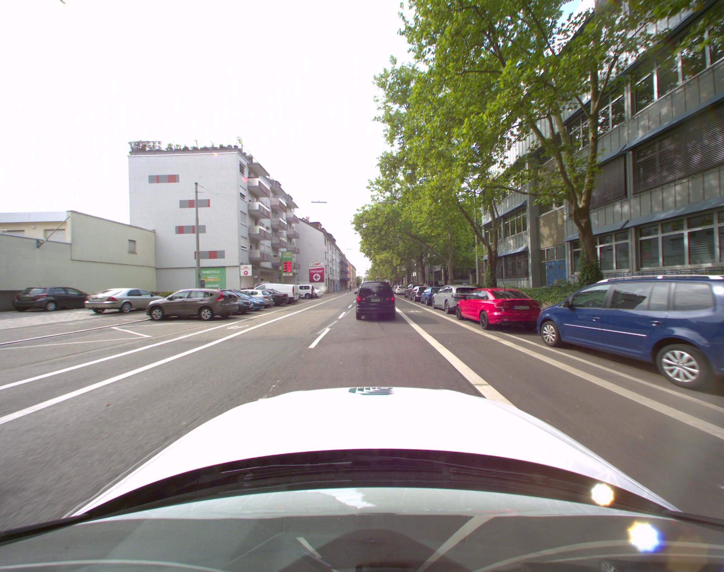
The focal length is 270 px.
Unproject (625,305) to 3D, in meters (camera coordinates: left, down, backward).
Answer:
(-4.77, 0.39, -4.99)

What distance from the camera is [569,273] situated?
58.4 feet

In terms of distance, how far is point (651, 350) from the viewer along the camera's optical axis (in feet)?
14.7

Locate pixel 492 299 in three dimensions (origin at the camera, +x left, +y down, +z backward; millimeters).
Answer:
(-4211, 518, -9138)

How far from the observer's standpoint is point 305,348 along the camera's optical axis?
665 centimetres

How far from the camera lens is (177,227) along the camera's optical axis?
29.6m

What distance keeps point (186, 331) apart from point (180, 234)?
24336 mm

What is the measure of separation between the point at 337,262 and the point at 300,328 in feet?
220

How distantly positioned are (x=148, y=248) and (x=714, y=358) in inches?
1500

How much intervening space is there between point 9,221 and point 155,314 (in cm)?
2114

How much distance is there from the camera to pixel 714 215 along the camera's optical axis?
34.2ft

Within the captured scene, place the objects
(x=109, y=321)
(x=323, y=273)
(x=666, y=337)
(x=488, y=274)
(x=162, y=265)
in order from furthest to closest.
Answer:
(x=323, y=273) → (x=162, y=265) → (x=488, y=274) → (x=109, y=321) → (x=666, y=337)

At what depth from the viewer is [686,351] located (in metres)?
3.94

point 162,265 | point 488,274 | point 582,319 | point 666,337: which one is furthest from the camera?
point 162,265

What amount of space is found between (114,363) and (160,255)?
29733 millimetres

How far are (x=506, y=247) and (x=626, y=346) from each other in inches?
914

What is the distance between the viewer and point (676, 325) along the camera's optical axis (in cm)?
406

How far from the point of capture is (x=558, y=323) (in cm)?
639

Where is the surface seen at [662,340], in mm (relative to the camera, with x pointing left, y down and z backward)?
(-4819, 899, -4425)

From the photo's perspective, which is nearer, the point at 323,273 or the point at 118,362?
the point at 118,362

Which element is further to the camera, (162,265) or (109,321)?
(162,265)

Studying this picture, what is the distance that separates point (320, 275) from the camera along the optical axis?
55.1 m

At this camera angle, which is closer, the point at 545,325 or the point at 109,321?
the point at 545,325
